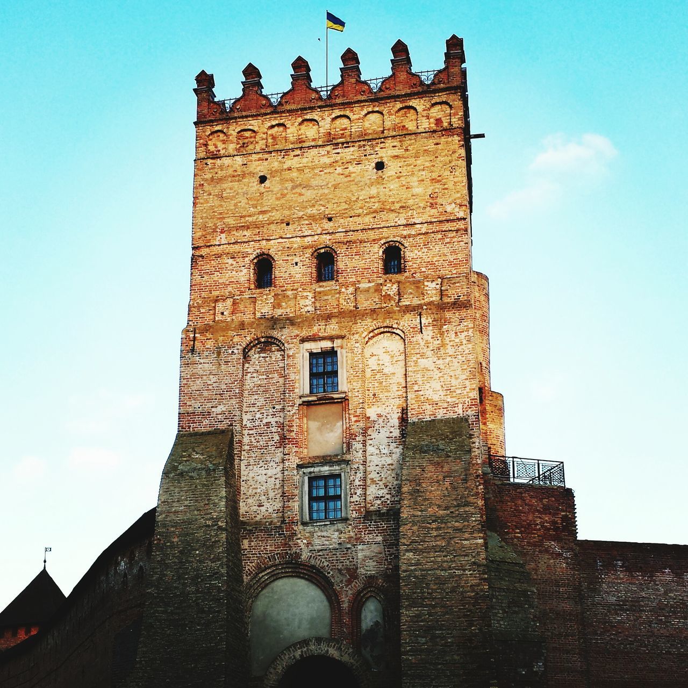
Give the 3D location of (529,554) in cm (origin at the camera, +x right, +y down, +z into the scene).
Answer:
(409, 463, 2403)

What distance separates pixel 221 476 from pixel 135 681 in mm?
4684

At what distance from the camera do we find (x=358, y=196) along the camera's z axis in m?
27.5

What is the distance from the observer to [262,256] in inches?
1078

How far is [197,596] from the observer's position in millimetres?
22609

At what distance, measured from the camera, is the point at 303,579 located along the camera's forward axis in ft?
78.0

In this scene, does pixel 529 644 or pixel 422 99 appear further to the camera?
pixel 422 99

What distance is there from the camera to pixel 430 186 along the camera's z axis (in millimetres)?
27203

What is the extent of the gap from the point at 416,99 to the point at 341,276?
5.51 meters

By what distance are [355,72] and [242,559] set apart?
13.5 m

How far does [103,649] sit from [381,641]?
1059 centimetres

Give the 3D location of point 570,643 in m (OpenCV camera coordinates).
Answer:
(4.85, 6.42, 23.44)

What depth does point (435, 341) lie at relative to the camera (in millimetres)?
25188

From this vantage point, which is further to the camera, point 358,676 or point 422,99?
point 422,99

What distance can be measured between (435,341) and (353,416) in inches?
101

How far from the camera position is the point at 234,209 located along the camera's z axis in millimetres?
28094

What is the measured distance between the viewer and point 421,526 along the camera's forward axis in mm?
22500

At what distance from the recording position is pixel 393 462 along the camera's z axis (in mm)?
24203

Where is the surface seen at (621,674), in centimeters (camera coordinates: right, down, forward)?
(612, 728, 2406)

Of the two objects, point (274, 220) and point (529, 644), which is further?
point (274, 220)

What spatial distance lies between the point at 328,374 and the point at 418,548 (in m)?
5.17
